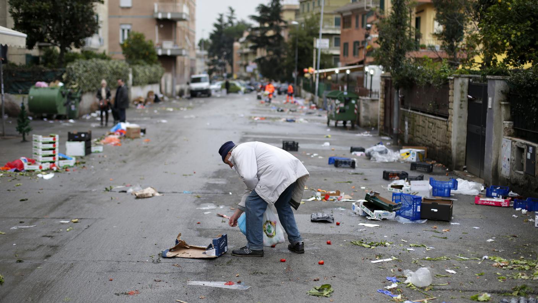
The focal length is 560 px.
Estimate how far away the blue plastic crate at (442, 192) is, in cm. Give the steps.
Edge pixels: (432, 191), (450, 192)
Physical span ≈ 35.0 cm
Span in pixels = sqrt((450 - 432)^2 + (192 - 191)^2) = 18 px
Depth = focal length * physical span / span in pixels = 560 * 35.0 / 18 = 1088.9 cm
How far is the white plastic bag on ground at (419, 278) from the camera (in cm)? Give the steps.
Edge pixels: (404, 276), (432, 276)
Physical span ≈ 27.7 cm
Span in pixels = 432 - 404 = 28 px
Depth = focal length * physical span / span in pixels = 560 * 27.7 / 28 = 554.0 cm
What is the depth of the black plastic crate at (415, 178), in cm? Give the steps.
Edge pixels: (406, 178), (424, 177)
Physical span ≈ 36.7 cm
Span in pixels = sqrt((424 - 406)^2 + (178 - 177)^2) = 18 px
Depth = focal length * physical span / span in pixels = 560 * 36.7 / 18 = 1141.8 cm
